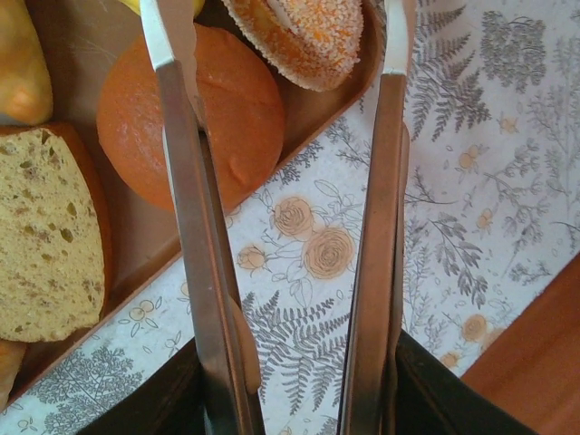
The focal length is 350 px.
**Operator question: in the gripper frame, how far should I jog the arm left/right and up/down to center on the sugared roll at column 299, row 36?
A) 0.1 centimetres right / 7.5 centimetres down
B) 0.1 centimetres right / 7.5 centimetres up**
B) 0.1 centimetres right / 7.5 centimetres up

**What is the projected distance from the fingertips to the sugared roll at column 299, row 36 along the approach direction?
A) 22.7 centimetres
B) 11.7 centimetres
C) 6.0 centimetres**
B) 11.7 centimetres

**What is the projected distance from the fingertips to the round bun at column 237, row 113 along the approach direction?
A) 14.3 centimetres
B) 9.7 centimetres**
B) 9.7 centimetres

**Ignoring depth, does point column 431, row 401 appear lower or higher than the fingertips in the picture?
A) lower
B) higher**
A) lower

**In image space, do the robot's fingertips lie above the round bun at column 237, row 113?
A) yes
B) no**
B) no

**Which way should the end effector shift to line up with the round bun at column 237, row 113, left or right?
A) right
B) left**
B) left

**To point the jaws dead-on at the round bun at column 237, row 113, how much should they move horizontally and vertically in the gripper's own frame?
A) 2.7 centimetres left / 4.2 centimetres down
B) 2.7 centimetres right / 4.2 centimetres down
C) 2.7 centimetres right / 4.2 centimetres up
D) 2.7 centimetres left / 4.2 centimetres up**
D) 2.7 centimetres left / 4.2 centimetres up

